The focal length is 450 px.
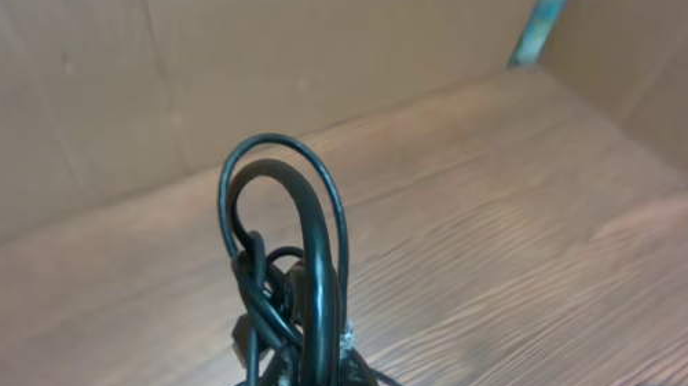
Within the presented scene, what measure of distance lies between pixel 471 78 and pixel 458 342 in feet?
1.834

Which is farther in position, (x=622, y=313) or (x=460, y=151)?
(x=460, y=151)

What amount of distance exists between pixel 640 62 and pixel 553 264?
0.408 m

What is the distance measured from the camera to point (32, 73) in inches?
18.57

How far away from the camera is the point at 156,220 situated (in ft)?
2.059

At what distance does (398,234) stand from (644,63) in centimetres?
52.5

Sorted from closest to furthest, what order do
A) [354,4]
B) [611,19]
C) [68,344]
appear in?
[68,344]
[354,4]
[611,19]

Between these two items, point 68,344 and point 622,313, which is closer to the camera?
point 68,344

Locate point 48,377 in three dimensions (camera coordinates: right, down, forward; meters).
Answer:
(-0.333, 0.208, 0.479)

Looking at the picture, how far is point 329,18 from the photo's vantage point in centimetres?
63.3

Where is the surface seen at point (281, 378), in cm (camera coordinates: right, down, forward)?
(-1.1, 3.2, 7.5)

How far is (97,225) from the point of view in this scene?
0.613 metres

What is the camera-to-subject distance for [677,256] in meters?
0.669

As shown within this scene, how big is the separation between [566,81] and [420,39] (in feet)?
1.170

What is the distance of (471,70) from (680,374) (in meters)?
0.596

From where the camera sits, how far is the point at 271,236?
0.628 m

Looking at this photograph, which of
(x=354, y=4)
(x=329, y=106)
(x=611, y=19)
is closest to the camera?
(x=354, y=4)

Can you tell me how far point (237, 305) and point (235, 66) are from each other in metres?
0.317

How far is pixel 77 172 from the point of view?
58.1cm

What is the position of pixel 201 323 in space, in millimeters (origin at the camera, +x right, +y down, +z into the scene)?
(-175, 161, 536)

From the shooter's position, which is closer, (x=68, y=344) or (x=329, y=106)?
(x=68, y=344)

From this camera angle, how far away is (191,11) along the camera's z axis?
0.522 meters

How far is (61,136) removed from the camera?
0.537m
